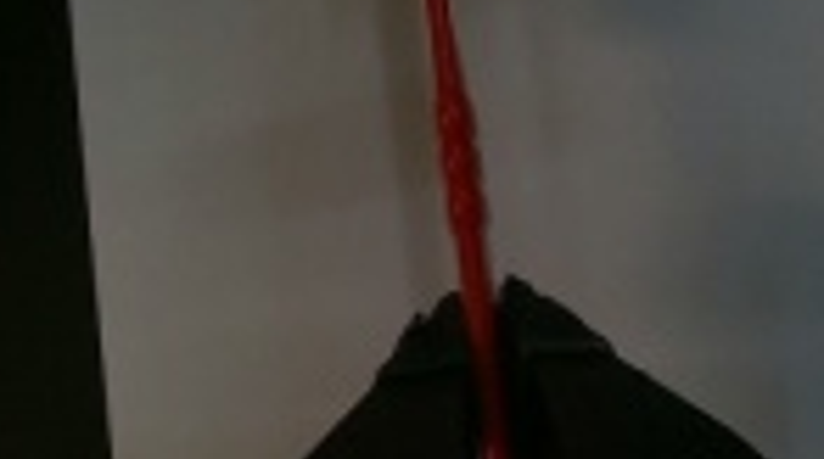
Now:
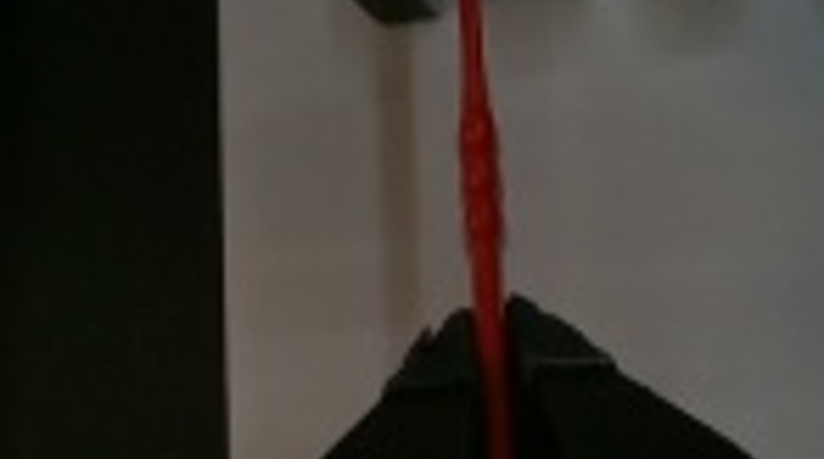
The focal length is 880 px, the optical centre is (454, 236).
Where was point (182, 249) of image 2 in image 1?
[51, 268]
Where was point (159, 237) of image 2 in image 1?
[24, 257]
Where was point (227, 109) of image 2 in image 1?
[89, 88]
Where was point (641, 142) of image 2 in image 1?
[601, 73]
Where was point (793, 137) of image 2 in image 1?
[799, 44]
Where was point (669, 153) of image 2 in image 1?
[638, 84]
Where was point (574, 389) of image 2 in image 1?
on the gripper
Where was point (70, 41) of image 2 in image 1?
out of view
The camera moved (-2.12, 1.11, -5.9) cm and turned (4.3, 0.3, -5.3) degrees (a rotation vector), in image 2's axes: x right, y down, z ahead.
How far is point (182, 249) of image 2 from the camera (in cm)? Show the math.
Match in image 1: (51, 268)
Lens distortion: small
Without the rotation = (51, 268) rotated by (-4.3, -0.3, 5.3) degrees = (39, 297)
Parallax in x = 39 - 182 = -143 px
Pixels from centre = 39 - 454 = -415 px
Depth = (focal length * move right - pixels from centre * move ahead) / parallax = (880 * (-2.12) - (-415) * (-5.9)) / (-143) = (-1865.6 - 2448.5) / (-143) = -4314.1 / (-143) = 30.2 cm
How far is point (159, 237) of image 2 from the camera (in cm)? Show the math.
Match in image 1: (24, 257)
Lens distortion: small
Without the rotation = (24, 257) rotated by (-4.3, -0.3, 5.3) degrees = (14, 283)
Parallax in x = 14 - 159 = -145 px
Pixels from centre = 14 - 454 = -440 px
Depth = (focal length * move right - pixels from centre * move ahead) / parallax = (880 * (-2.12) - (-440) * (-5.9)) / (-145) = (-1865.6 - 2596) / (-145) = -4461.6 / (-145) = 30.8 cm
